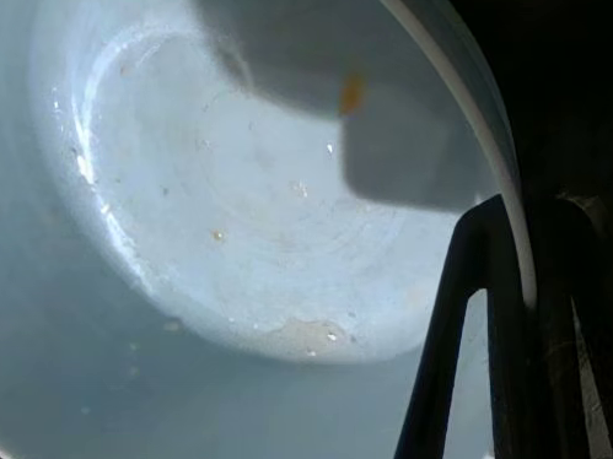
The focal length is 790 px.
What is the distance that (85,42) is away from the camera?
168mm

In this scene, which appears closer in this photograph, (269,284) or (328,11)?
(328,11)

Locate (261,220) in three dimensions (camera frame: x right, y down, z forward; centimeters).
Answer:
(-0.9, -0.2, 17.6)

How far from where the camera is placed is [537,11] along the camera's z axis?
0.141 meters

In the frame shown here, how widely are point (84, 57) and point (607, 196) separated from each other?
4.29 inches

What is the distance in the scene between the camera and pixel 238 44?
0.161m

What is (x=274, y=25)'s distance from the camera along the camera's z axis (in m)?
0.155

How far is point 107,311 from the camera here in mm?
183

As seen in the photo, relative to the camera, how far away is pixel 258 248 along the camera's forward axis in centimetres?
17.9

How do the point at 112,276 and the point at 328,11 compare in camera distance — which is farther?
the point at 112,276

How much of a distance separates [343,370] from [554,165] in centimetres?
6.8

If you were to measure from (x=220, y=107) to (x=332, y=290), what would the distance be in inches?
1.79

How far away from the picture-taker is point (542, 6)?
0.141 metres

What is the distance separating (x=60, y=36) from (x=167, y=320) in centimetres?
6.4

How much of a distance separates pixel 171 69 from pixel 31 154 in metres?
0.035

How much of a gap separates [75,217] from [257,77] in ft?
0.172

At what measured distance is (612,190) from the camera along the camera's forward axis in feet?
0.492

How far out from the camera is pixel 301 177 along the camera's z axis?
0.553 ft

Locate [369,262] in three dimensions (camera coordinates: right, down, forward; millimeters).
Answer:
(14, 7, 171)

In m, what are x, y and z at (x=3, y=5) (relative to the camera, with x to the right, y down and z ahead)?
(-0.054, -0.040, 0.157)
